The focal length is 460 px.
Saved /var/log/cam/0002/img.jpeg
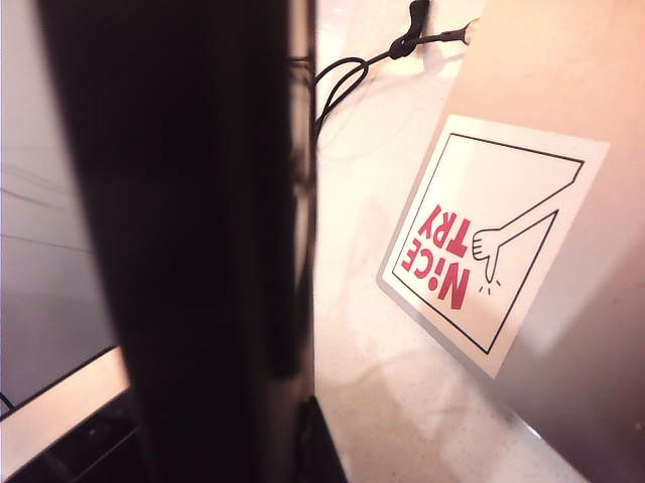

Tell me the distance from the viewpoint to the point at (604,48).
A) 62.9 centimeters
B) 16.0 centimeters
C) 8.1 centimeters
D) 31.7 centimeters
B)

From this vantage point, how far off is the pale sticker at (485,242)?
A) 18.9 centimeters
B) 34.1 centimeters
A)

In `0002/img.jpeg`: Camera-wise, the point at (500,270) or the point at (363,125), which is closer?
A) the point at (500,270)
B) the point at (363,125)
A)

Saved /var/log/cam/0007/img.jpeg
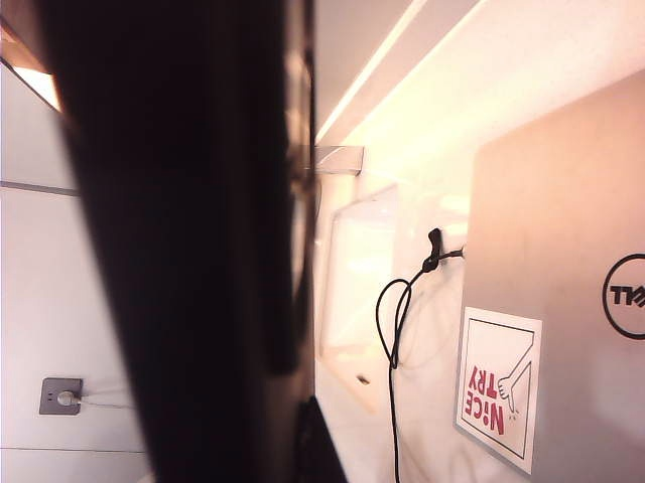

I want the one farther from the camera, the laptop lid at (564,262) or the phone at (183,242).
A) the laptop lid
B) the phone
A)

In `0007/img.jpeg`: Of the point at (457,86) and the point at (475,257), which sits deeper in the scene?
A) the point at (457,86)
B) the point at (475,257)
A)

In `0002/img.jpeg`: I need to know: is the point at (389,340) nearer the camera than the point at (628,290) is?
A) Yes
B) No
B)

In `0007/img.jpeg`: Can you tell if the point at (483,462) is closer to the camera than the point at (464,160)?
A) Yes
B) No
A)

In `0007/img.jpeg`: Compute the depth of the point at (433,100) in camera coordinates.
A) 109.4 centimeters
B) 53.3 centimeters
B)

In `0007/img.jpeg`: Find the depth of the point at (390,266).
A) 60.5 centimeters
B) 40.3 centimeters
A)

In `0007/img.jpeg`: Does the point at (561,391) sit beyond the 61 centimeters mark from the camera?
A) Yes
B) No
B)

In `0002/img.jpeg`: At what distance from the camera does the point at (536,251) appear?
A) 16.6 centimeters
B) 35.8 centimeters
A)

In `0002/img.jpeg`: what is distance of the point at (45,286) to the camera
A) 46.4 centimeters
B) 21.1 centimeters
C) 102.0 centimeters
C)

